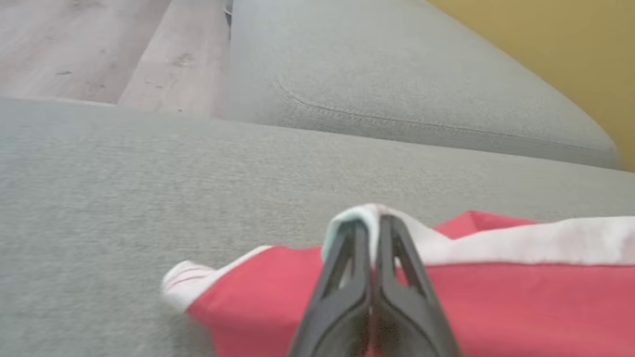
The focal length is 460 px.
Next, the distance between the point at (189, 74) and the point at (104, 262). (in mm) Approximately 1268 millimeters.
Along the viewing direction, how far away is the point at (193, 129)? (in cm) Approximately 32.6 centimeters.
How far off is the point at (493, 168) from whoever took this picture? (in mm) Approximately 368 millimeters.
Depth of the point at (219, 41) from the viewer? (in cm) Approximately 170.1 centimeters.
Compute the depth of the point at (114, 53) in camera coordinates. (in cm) Approximately 140.6 centimeters.
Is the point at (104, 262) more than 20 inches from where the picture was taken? Nope.
